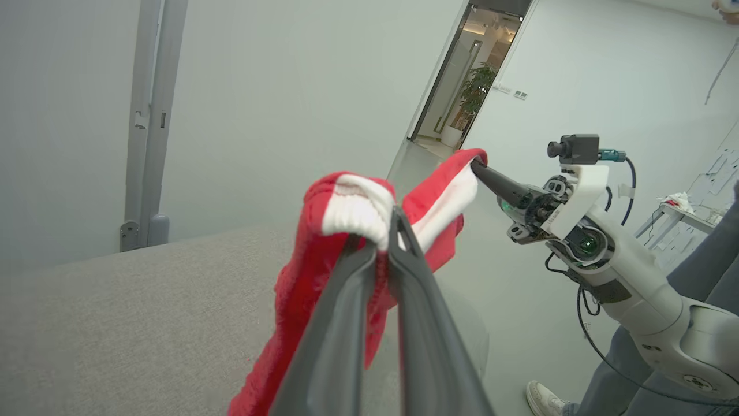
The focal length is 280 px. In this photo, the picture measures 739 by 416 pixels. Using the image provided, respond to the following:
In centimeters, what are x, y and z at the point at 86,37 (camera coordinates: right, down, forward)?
(-47.8, -27.4, 44.7)

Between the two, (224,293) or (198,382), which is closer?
(198,382)

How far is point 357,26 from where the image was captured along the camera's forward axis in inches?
34.83

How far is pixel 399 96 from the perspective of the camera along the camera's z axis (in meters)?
1.237

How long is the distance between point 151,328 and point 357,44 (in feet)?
3.019

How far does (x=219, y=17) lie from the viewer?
0.589 metres

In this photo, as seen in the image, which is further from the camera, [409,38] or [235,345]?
[409,38]

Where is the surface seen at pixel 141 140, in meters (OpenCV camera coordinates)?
(-0.493, -0.127, 0.595)

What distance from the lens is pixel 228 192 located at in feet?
2.740

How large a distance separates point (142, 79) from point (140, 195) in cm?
26.8

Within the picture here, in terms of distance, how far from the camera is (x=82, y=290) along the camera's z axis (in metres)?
0.334

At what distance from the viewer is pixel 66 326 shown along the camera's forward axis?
11.33 inches

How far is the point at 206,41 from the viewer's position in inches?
23.40

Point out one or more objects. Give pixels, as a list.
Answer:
- garment [311,277]

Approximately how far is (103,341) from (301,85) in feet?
2.441

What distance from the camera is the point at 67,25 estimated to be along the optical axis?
42.1 centimetres

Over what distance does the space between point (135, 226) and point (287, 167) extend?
450 millimetres

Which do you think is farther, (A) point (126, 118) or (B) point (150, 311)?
(A) point (126, 118)
